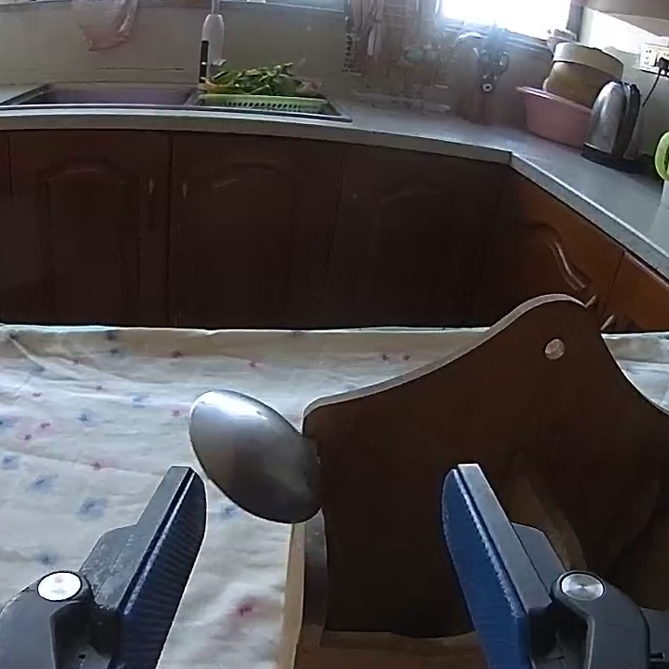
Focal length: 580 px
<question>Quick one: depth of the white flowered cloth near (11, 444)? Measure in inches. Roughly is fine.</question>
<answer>approximately 13 in</answer>
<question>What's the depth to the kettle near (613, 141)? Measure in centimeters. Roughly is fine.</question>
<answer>approximately 121 cm</answer>
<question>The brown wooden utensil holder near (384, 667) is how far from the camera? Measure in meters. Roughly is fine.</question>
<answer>approximately 0.14 m</answer>
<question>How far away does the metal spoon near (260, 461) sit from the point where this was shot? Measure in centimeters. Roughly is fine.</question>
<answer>approximately 12 cm</answer>
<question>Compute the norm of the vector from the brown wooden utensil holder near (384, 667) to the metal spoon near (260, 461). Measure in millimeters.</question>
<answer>approximately 73 mm</answer>
